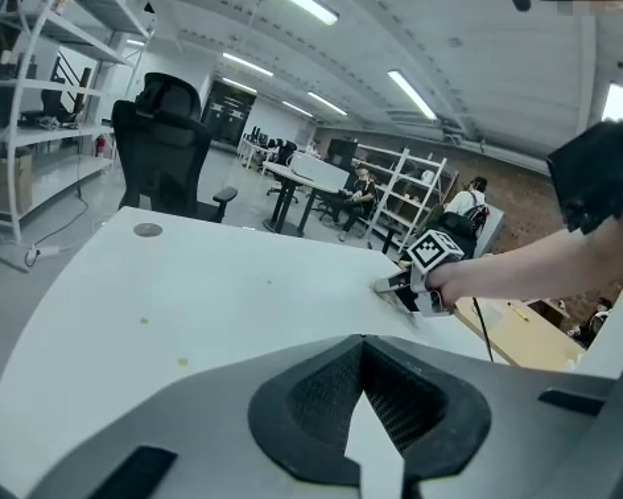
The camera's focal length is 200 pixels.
> What is the distance between the camera and point [466, 128] (metres)? Just the number.
2.50
> I'd like the distance from the camera to point [250, 214]. Use metres. Just the number.
2.78
> How far into the scene is point [437, 126], counting from the camera (metres)? Just the number.
3.00
> please estimate depth for point [217, 131]
Use metres. Just the number.
5.39
> How far into the scene is point [362, 58], counting from the camera (metres)? Just the number.
2.44
> Guess how far point [524, 288] is from the lens. Use metres. Just the number.
0.19
> What's the distance to point [312, 186] from the camera position (metres)? Just the number.
2.18
> Can you measure point [312, 186] to point [217, 131] (metres)? Just the number.
5.14
